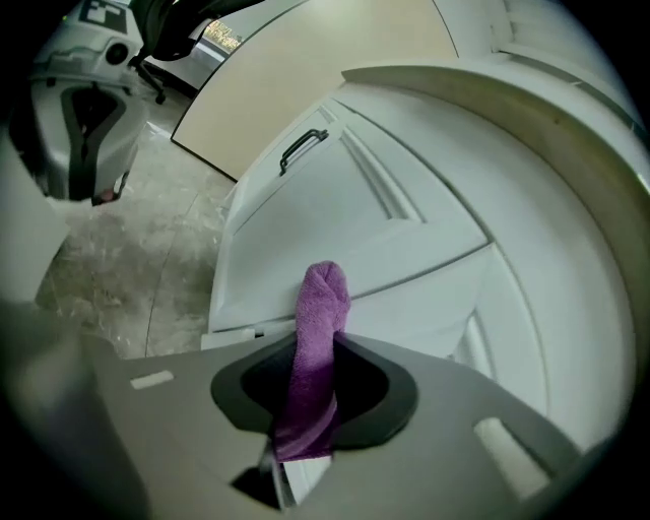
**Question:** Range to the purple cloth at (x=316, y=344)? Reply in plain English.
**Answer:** It's 9 cm away.

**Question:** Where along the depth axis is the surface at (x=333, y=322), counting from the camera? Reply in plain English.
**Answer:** Depth: 10 cm.

